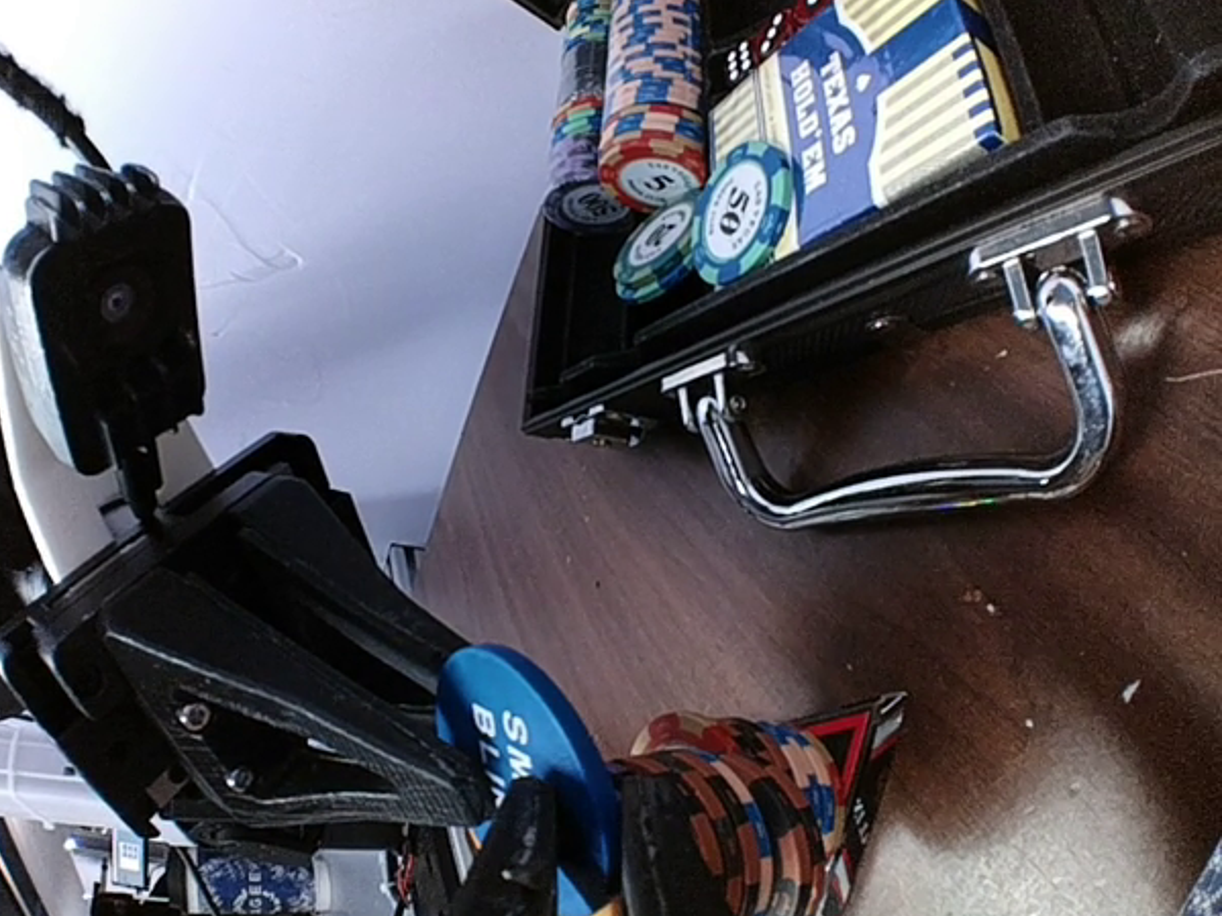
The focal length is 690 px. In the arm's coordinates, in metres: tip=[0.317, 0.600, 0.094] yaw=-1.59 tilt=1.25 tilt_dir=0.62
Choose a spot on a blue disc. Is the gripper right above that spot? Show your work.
Blue disc: pixel (502, 715)
Going straight down, the gripper lands at: (752, 791)
Error right in the picture ≈ -0.006 m
Error up in the picture ≈ 0.015 m
Picture right, in the arm's axes = (cos(yaw), sin(yaw)) = (cos(-1.59), sin(-1.59)) = (-0.019, -1.000)
Picture up, in the arm's axes = (-sin(yaw), cos(yaw)) = (1.000, -0.019)
Move = error right × picture right + error up × picture up = -0.006 × (-0.019, -1.000) + 0.015 × (1.000, -0.019) = (0.015, 0.006) m
Target = tip + move = (0.317, 0.600) + (0.015, 0.006) = (0.332, 0.606) m
Distance to move = √(0.015² + 0.006²) = 0.016 m
Lined up (within 0.02 m)? 0.016 < 0.02, so yes
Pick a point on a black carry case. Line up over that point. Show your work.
Black carry case: pixel (1110, 54)
Going straight down, the gripper lands at: (752, 791)
Error right in the picture ≈ 0.099 m
Error up in the picture ≈ 0.118 m
Picture right, in the arm's axes = (cos(yaw), sin(yaw)) = (cos(-1.59), sin(-1.59)) = (-0.019, -1.000)
Picture up, in the arm's axes = (-sin(yaw), cos(yaw)) = (1.000, -0.019)
Move = error right × picture right + error up × picture up = 0.099 × (-0.019, -1.000) + 0.118 × (1.000, -0.019) = (0.116, -0.101) m
Target = tip + move = (0.317, 0.600) + (0.116, -0.101) = (0.433, 0.499) m
Distance to move = √(0.116² + (-0.101)²) = 0.154 m
Lined up before the move (within 0.02 m)? 0.154 ≥ 0.02, so no
